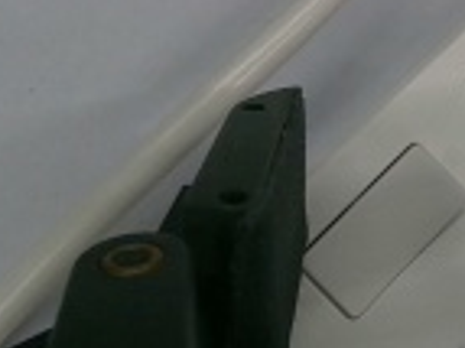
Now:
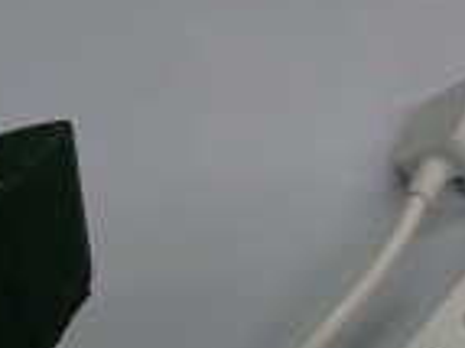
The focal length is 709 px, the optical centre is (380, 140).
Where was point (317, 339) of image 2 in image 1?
[211, 100]
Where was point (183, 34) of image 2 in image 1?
out of view
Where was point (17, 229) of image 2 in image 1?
on the gripper
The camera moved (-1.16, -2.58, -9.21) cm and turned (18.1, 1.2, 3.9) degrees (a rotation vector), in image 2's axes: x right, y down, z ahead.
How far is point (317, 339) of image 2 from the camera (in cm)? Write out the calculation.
Match in image 1: (211, 100)
Lens distortion: small
Without the rotation = (211, 100) rotated by (-18.1, -1.2, -3.9) degrees = (194, 341)
Disparity in x = 194 - 317 = -123 px
Pixels from centre = 194 - 380 = -186 px
Depth = (focal length * move right - pixels from centre * move ahead) / disparity = (709 * (-1.16) - (-186) * (-9.21)) / (-123) = (-822.44 - 1713.06) / (-123) = -2535.5 / (-123) = 20.6 cm
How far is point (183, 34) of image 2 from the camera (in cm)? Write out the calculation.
Match in image 1: out of view, so can't triangulate
Estimated depth ~ 28.6 cm
